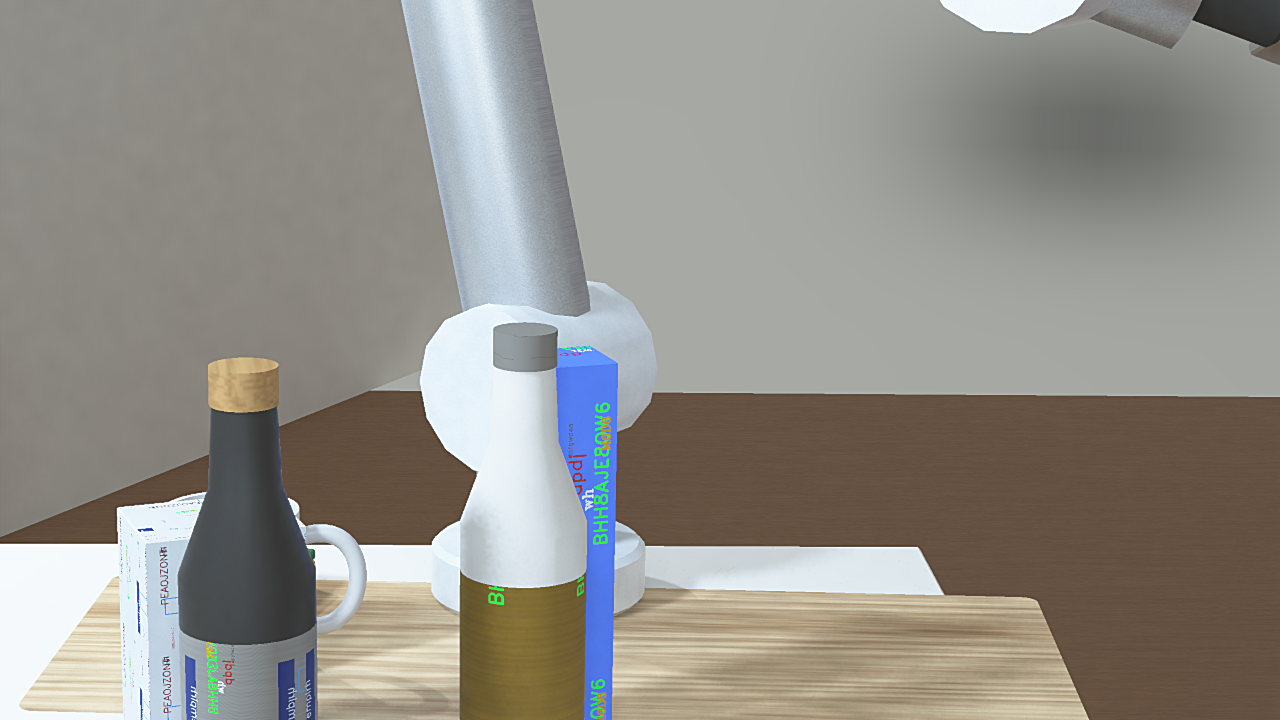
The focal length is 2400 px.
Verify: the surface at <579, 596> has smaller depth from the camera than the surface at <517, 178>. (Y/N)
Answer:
Y
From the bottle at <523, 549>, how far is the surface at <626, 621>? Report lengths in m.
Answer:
0.31 m
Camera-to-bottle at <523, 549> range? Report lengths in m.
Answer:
1.10 m
